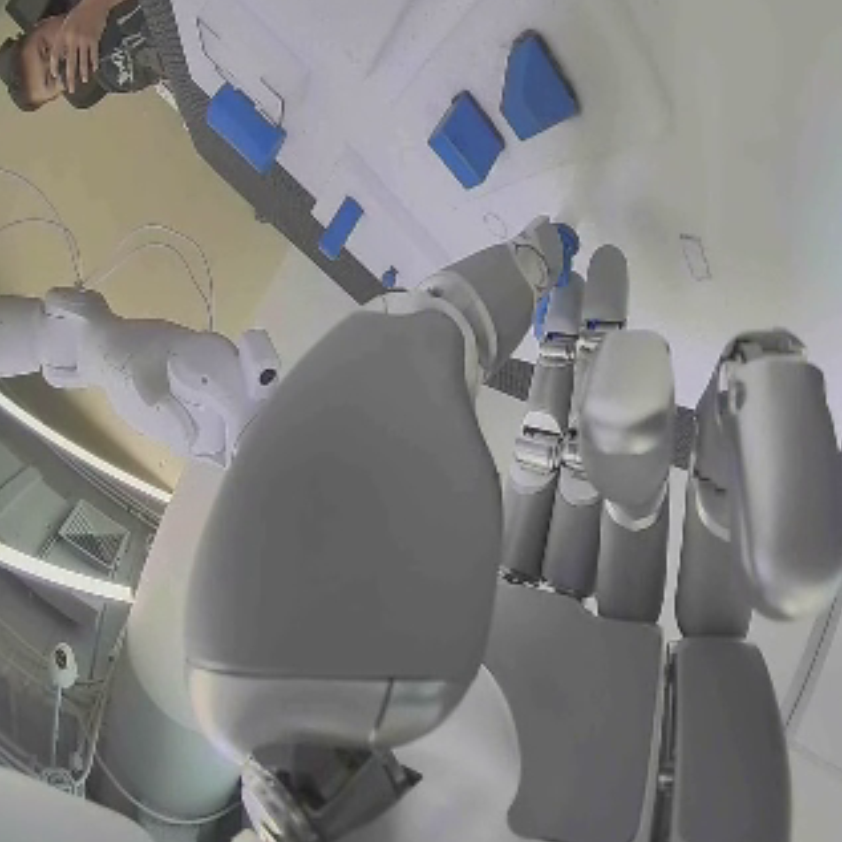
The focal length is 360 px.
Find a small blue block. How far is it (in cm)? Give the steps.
Position in the image: (466, 139)
Opposite edges: (445, 114), (490, 170)
Apparent span = √((490 − 445)² + (170 − 114)²) = 72 px
Real span ≈ 2.2 cm
Distance from the camera = focal length × real span ÷ apparent span = 360 × 2.2 ÷ 72 = 11.0 cm
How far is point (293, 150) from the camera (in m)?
0.261
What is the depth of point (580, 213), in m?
0.142
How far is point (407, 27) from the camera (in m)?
0.107
